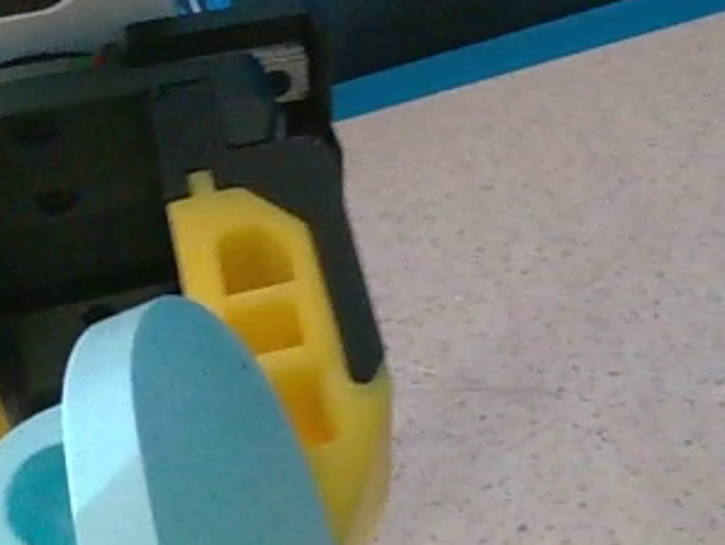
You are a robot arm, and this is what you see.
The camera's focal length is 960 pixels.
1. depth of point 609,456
About 44.0 centimetres.
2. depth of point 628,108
About 63.9 centimetres.
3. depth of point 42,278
About 16.8 centimetres.
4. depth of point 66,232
About 16.2 centimetres.
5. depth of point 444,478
About 45.5 centimetres.
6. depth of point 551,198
About 59.0 centimetres.
